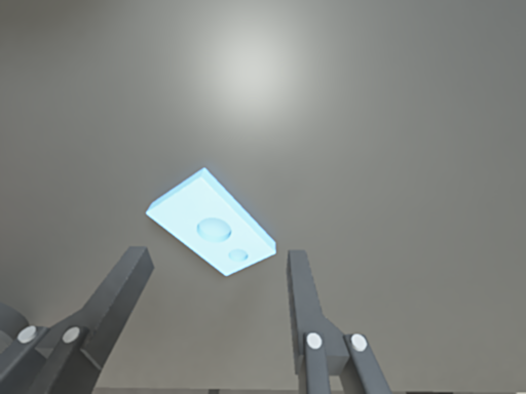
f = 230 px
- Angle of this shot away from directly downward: 35 degrees
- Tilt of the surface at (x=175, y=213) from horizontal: 0 degrees
